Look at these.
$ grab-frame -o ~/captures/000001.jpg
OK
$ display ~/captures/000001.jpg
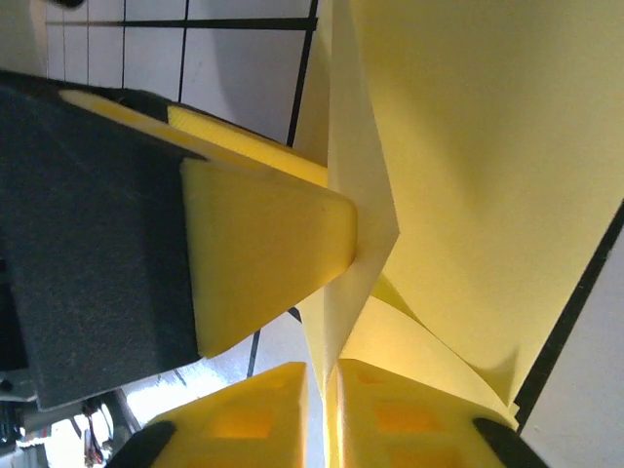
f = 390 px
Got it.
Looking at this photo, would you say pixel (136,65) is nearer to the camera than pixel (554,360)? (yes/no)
no
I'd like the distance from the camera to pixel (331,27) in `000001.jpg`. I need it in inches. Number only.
4.7
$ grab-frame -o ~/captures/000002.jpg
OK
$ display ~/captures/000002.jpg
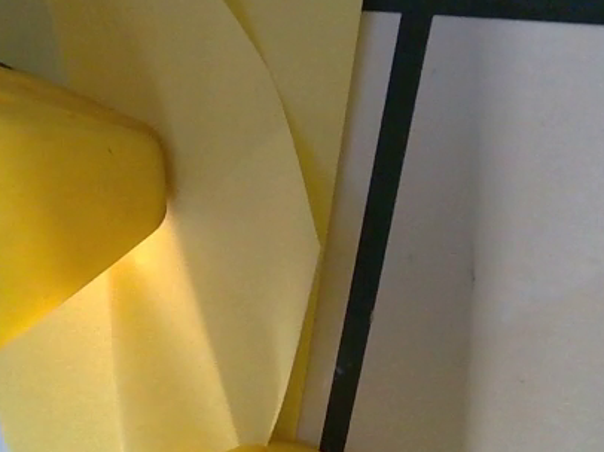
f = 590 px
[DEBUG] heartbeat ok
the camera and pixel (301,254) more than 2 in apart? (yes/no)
yes
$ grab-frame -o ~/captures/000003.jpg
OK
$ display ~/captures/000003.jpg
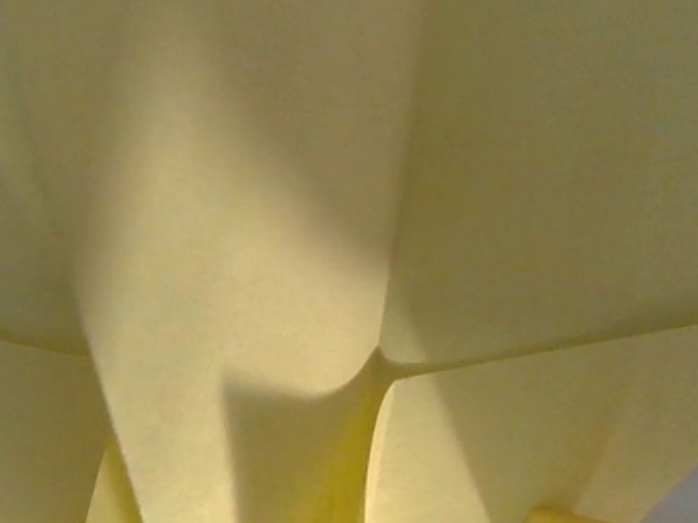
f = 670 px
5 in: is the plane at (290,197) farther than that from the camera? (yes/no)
no
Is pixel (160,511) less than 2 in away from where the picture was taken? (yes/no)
no
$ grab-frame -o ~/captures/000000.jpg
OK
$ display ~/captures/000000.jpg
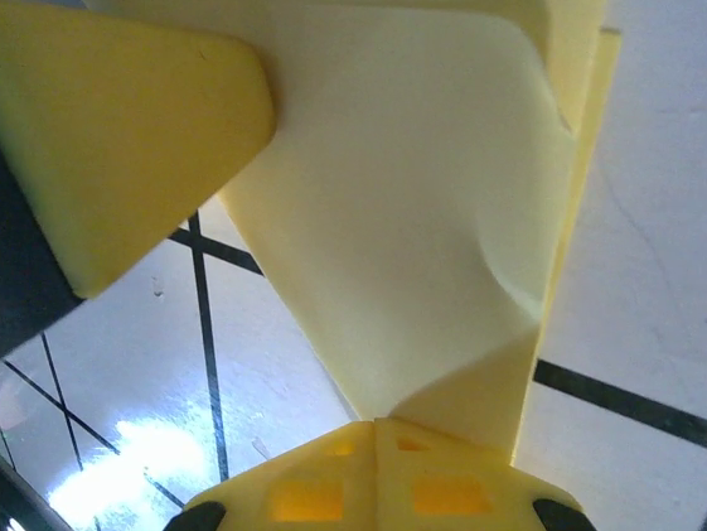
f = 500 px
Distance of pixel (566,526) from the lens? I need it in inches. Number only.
2.2
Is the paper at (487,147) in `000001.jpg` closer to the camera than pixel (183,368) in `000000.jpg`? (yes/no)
yes
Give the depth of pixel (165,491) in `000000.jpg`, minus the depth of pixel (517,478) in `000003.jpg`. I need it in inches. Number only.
3.2
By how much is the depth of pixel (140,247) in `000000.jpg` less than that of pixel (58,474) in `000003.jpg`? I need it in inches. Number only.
1.0
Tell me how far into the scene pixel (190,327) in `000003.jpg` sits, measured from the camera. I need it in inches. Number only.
3.2
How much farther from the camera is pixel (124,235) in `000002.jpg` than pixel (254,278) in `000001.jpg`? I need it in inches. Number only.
0.9
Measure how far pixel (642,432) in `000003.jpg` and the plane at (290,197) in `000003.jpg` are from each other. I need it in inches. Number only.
2.1
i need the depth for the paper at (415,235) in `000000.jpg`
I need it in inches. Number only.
2.9
